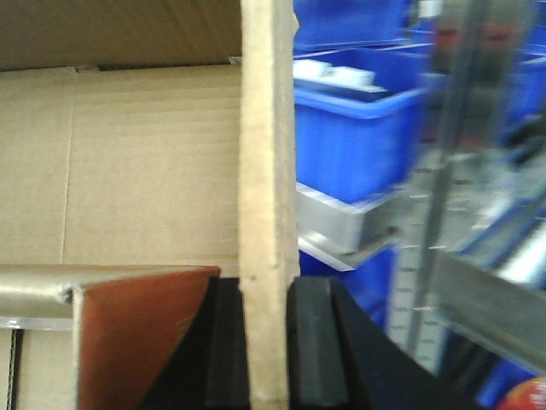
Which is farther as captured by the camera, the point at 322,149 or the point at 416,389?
the point at 322,149

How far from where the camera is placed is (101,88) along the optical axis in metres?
0.304

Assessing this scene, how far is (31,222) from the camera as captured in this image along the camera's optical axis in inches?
11.89

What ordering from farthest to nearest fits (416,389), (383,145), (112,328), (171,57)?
(383,145)
(171,57)
(112,328)
(416,389)

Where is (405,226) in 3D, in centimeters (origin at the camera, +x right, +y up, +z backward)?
(18.4, -4.7, -57.4)

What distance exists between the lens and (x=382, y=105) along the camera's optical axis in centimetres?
54.4

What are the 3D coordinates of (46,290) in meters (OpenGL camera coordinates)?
(-0.063, -0.028, -0.122)

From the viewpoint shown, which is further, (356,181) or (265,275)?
(356,181)

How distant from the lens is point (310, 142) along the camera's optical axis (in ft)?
2.011

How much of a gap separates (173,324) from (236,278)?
5.6 centimetres

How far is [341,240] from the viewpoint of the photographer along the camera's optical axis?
2.061 ft

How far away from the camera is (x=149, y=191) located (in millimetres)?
290

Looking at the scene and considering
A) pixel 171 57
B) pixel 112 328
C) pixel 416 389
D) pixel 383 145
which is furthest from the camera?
pixel 383 145

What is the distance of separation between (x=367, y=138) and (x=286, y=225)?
19.32 inches

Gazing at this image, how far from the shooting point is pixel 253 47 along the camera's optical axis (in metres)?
0.091

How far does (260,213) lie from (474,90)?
47.0 centimetres

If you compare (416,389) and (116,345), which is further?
(116,345)

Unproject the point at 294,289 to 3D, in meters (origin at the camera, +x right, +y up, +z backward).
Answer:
(0.006, -0.022, -0.095)

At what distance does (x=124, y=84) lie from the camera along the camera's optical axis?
301 mm

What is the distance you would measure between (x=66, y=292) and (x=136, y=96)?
210mm

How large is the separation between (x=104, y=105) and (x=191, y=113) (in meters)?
0.064

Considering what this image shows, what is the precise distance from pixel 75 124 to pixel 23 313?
7.86 inches

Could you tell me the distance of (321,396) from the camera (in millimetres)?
73
